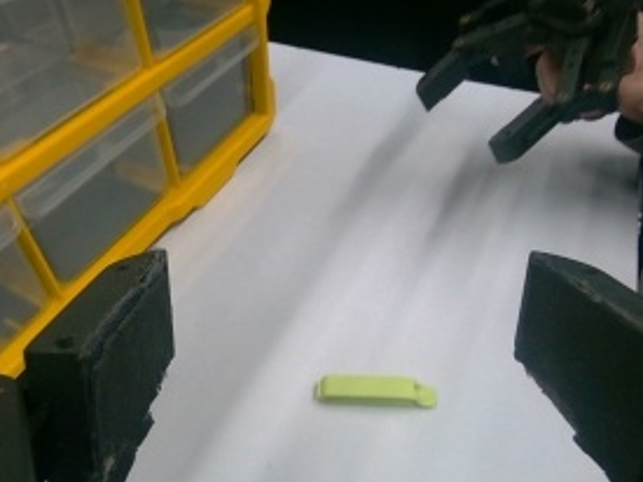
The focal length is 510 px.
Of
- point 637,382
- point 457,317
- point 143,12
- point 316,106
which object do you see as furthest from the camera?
point 316,106

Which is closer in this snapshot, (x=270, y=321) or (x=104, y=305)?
(x=104, y=305)

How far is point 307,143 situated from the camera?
0.471 metres

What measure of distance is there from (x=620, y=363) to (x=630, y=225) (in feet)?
1.243

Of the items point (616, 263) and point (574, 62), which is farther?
point (616, 263)

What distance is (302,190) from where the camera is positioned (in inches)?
16.71

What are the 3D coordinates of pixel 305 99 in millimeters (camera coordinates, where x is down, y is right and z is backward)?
(-145, -18, -525)

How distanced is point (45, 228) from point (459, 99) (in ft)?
1.348

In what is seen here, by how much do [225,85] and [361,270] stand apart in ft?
0.611

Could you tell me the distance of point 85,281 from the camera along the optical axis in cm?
32.1

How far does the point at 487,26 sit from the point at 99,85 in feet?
0.863

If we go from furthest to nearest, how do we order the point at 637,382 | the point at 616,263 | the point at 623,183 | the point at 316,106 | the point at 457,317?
the point at 316,106, the point at 623,183, the point at 616,263, the point at 457,317, the point at 637,382

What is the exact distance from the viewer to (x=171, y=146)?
363mm

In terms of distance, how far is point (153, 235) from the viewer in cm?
36.5

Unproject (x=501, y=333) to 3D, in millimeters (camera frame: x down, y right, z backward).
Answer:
(59, 115, -328)

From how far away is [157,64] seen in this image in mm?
324

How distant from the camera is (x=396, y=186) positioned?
43.1 cm

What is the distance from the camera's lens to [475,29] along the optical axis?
369 millimetres

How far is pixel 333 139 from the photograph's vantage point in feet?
1.565

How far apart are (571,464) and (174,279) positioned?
10.52 inches

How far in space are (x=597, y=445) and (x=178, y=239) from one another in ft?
1.114

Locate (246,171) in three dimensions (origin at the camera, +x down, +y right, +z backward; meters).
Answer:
(-0.060, -0.066, -0.442)
